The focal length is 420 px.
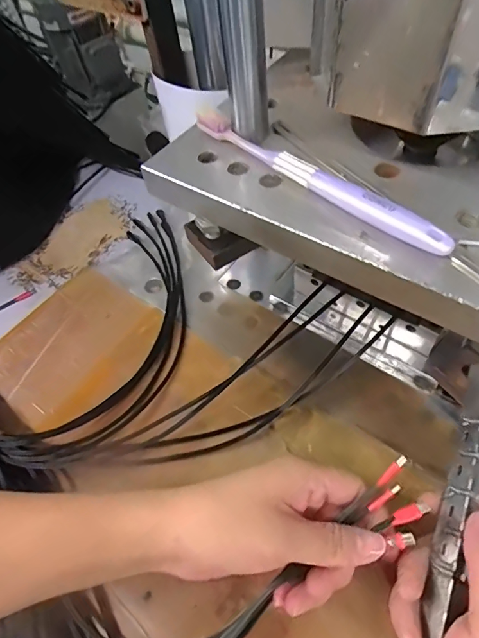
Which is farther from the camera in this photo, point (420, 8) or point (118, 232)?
point (118, 232)

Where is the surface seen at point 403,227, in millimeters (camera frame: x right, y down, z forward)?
(81, -45, 205)

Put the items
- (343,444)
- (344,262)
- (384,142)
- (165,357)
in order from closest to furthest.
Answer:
(344,262), (384,142), (343,444), (165,357)

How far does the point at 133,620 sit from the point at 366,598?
0.159 metres

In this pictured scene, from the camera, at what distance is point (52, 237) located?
0.577 m

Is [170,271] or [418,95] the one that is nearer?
[418,95]

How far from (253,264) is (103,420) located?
0.237 m

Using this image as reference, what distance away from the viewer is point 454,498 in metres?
0.256

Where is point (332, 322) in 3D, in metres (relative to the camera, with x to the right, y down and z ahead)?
(0.093, 0.004, 0.412)

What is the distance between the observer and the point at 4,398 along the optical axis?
1.293ft

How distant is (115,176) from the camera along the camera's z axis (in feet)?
2.145

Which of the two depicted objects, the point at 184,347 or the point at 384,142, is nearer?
the point at 384,142

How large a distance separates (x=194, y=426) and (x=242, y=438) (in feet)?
0.155

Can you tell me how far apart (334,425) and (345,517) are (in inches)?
3.92

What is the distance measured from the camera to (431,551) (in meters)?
0.249

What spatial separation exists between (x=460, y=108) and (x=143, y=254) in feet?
1.219

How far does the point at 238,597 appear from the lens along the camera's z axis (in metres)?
0.286

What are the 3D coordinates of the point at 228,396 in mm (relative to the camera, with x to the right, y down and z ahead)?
(-10, 70, 375)

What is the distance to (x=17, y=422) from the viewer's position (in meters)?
0.386

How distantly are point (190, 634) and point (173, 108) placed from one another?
419 millimetres

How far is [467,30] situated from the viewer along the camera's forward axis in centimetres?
16.1

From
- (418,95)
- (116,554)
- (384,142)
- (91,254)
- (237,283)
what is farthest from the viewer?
(91,254)

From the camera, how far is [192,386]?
38.7cm
